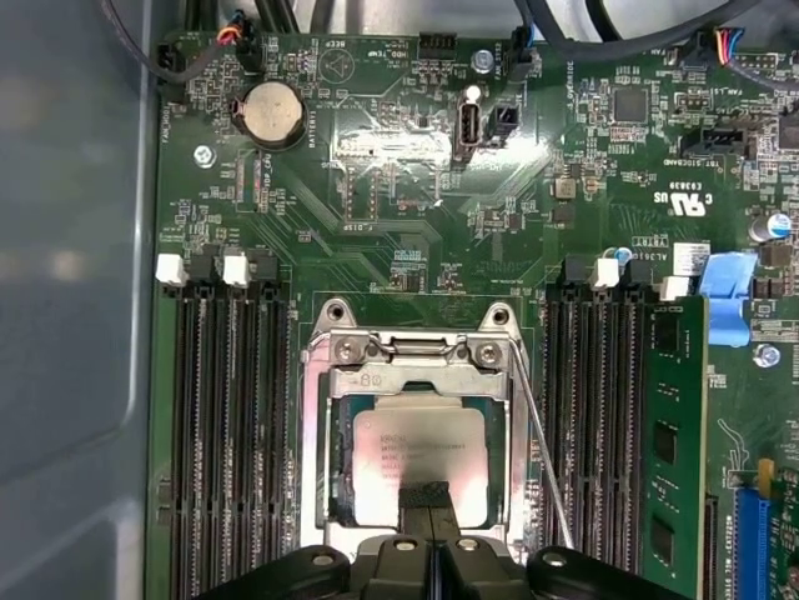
Operator: After a horizontal flip of the picture, which one should I tell a viewer is the rightmost, the green memory stick at 681,426 or the coin battery at 272,113?
Robot: The coin battery
Operator: A tray lid slides in from the camera's right side. Which is hidden last: the green memory stick at 681,426 or the coin battery at 272,113?
Robot: The coin battery
